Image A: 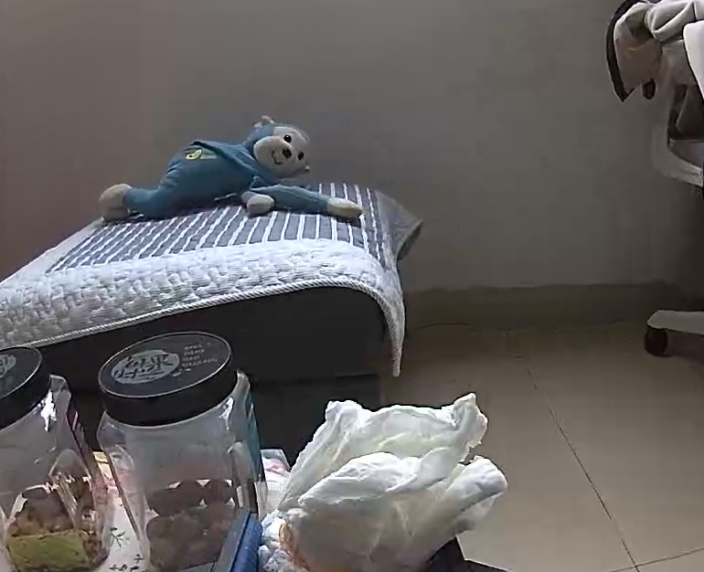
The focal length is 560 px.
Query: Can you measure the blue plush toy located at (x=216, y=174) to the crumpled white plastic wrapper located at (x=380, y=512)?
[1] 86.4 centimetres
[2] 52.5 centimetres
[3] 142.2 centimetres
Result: [1]
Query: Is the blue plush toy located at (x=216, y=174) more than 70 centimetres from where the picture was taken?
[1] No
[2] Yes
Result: [2]
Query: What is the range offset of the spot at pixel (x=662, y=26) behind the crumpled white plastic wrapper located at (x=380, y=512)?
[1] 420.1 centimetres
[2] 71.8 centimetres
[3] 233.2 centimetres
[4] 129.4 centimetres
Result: [2]
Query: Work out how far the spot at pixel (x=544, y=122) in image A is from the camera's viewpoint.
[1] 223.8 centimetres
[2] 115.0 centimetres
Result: [2]
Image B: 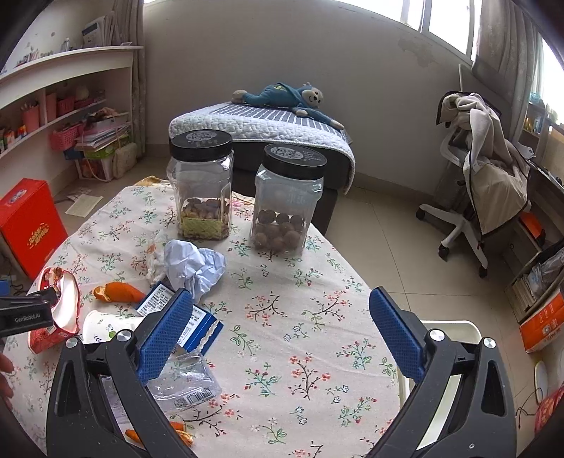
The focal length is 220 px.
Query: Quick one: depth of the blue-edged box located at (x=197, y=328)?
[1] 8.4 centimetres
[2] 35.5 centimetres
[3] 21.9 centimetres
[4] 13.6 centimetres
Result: [3]
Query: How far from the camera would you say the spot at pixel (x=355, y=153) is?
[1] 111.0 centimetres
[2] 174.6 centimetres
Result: [1]
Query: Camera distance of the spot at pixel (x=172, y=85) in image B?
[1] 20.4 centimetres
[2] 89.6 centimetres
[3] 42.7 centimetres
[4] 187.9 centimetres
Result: [2]
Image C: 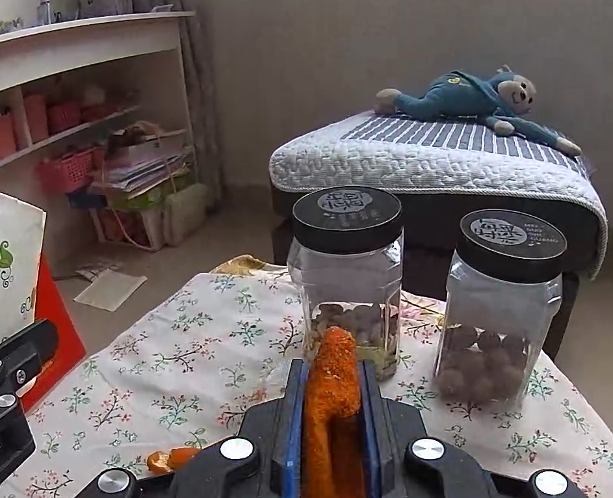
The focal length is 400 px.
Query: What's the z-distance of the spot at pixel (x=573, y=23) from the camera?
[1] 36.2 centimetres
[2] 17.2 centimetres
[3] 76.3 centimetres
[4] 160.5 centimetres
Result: [3]
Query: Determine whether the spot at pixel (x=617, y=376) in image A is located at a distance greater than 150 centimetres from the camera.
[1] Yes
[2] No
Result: [2]
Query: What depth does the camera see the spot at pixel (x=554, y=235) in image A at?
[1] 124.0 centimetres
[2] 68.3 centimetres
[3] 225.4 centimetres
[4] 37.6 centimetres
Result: [1]
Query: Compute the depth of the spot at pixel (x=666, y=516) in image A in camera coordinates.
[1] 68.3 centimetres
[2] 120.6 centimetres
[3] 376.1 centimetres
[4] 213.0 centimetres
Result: [1]
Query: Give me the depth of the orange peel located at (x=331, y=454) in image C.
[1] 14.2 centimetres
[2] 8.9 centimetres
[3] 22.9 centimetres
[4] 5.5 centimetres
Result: [2]
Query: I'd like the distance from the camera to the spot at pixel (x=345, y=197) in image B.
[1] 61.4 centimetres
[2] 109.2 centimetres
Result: [2]
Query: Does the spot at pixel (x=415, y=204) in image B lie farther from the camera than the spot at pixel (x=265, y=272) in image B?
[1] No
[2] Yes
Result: [2]
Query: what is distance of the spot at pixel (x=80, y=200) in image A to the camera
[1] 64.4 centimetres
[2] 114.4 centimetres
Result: [2]
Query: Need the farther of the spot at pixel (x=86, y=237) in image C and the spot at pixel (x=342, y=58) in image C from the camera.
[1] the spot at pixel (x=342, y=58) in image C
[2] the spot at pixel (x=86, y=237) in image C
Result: [2]
